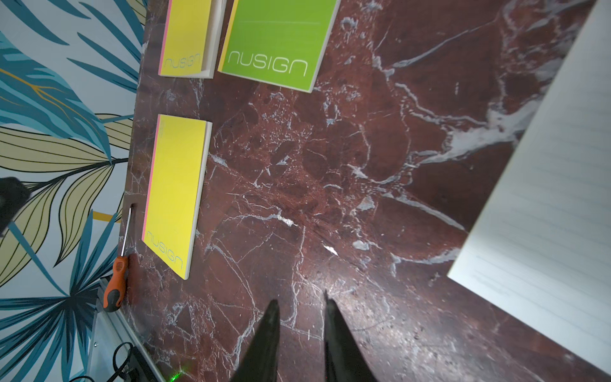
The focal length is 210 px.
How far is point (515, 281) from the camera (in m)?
0.125
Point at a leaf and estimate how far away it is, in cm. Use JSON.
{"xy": [66, 118], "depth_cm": 39.8}
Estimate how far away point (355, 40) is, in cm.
18.2
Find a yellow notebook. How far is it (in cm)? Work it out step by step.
Location: (181, 134)
Endpoints: (163, 261), (185, 118)
Span in the image = sqrt((185 - 163)**2 + (261 - 118)**2) = 145 px
Real span ~ 21.1 cm
Distance = focal length * real span / span in the image = 210 * 21.1 / 145 = 30.6 cm
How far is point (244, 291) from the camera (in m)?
0.246
